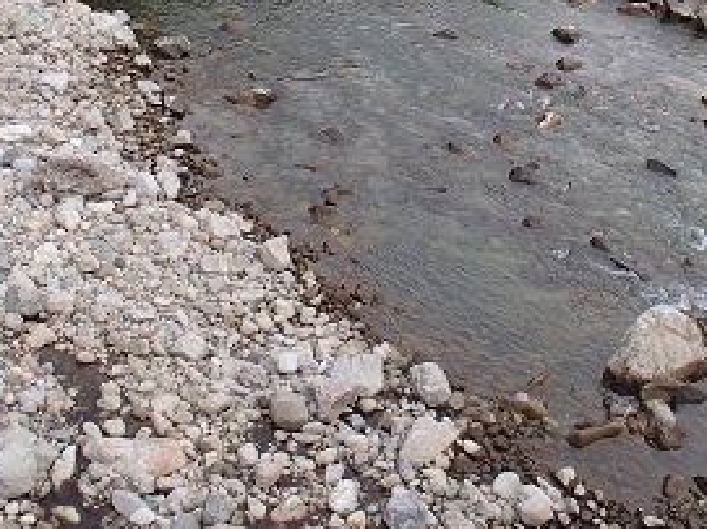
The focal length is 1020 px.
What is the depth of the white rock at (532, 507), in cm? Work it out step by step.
Edge pixels: (534, 486), (534, 528)
Actual span ≈ 25.1 cm
Span in the image = 528 − 486 = 42 px
Distance from the camera = focal length × actual span ÷ span in the image = 1020 × 25.1 ÷ 42 = 609.6 cm
